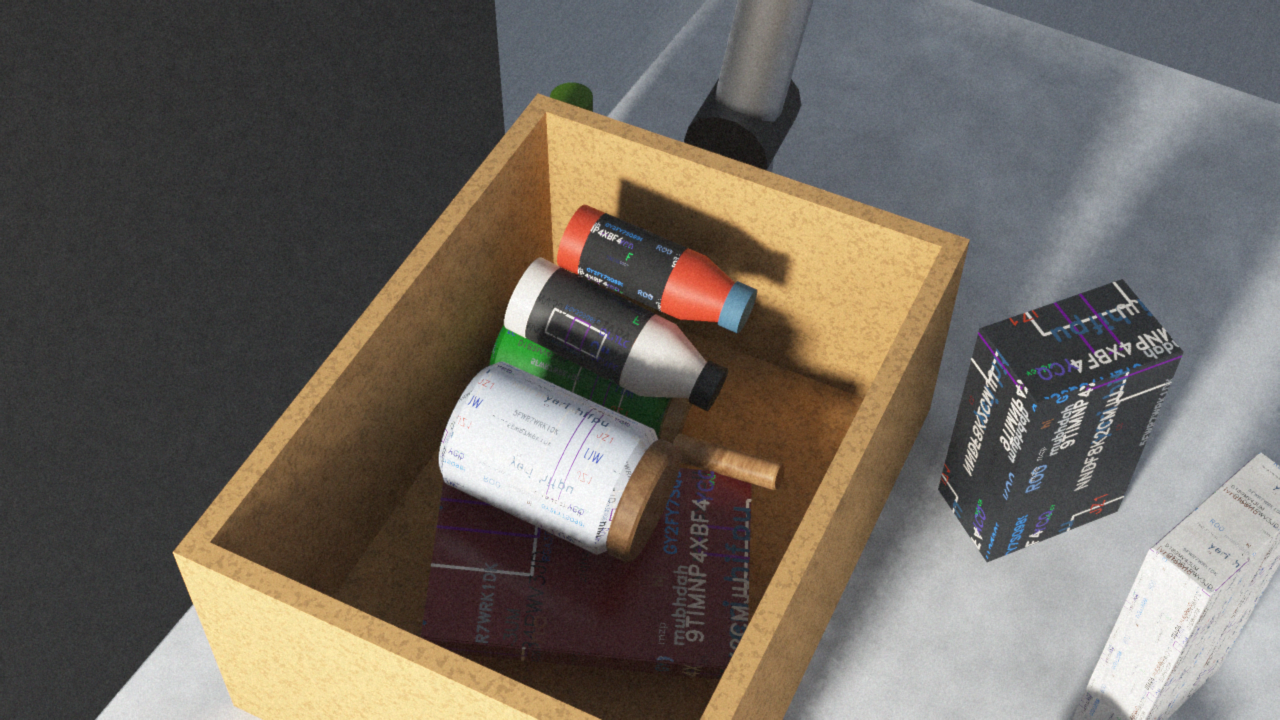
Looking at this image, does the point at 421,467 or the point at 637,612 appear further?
the point at 421,467

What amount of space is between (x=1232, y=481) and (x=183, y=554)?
21.72 inches

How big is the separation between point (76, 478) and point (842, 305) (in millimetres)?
712

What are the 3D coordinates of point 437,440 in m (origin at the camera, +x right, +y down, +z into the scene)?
(-0.136, 0.054, 1.092)

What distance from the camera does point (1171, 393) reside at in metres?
1.136

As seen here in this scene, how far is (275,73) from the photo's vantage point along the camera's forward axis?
1426 millimetres

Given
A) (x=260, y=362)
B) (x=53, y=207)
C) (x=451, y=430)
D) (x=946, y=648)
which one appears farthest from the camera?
(x=260, y=362)

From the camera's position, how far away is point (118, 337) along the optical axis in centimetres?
137.2

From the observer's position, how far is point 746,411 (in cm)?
112.0

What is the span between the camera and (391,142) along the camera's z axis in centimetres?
165.4

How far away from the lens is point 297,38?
1.435 m

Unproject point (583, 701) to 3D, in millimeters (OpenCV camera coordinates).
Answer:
(-34, 206, 979)

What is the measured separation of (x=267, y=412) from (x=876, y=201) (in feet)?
2.307

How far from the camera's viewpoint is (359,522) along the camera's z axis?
40.19 inches

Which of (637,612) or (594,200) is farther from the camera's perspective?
(594,200)

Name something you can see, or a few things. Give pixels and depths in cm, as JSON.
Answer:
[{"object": "box", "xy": [1055, 417], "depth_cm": 93.8}, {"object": "bottle", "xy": [652, 270], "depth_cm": 100.5}]

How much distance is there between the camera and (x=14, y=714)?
4.761ft

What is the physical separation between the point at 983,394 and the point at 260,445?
1.390 feet
